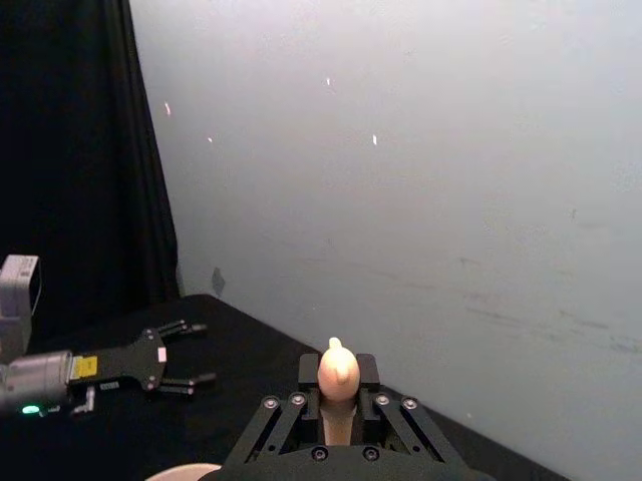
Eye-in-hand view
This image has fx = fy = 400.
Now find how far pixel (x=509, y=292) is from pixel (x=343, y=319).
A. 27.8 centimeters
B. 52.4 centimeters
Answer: A. 27.8 centimeters
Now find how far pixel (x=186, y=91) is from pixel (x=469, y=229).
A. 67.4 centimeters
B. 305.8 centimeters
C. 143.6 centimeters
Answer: A. 67.4 centimeters
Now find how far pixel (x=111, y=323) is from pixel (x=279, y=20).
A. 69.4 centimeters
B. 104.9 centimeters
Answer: A. 69.4 centimeters
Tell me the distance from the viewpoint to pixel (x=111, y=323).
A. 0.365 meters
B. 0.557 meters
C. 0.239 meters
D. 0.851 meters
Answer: D. 0.851 meters
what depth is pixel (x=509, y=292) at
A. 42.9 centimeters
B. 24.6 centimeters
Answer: A. 42.9 centimeters
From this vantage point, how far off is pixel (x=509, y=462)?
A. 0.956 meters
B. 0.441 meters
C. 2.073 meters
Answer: B. 0.441 meters
